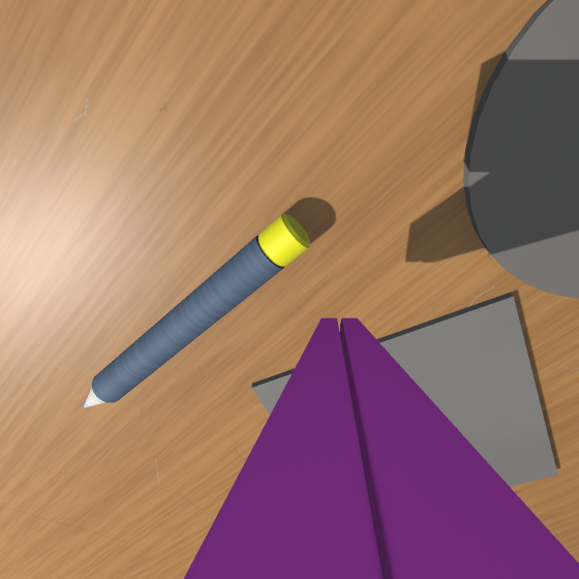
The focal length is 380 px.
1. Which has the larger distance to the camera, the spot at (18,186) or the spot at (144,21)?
The spot at (18,186)
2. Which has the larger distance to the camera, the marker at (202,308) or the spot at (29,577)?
The spot at (29,577)
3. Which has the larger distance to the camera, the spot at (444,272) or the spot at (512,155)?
The spot at (444,272)
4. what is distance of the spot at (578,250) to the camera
0.108 meters
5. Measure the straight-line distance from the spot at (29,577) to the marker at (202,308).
0.227 meters
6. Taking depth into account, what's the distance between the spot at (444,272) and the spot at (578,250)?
0.036 meters
